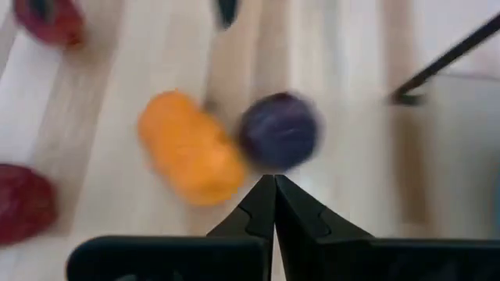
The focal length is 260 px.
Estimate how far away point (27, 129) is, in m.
0.211
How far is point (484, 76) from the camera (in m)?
0.252
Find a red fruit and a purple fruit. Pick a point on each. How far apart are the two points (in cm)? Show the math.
Red fruit: pixel (28, 214), depth ≈ 16.5 cm
Purple fruit: pixel (280, 128), depth ≈ 17.4 cm
Difference across the image ≈ 17.5 cm
Depth difference = 17.4 - 16.5 = 0.9 cm
Straight-line distance = √(difference across the image² + depth difference²) = √(17.5² + 0.9²) = 17.5 cm
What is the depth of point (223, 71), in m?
0.236
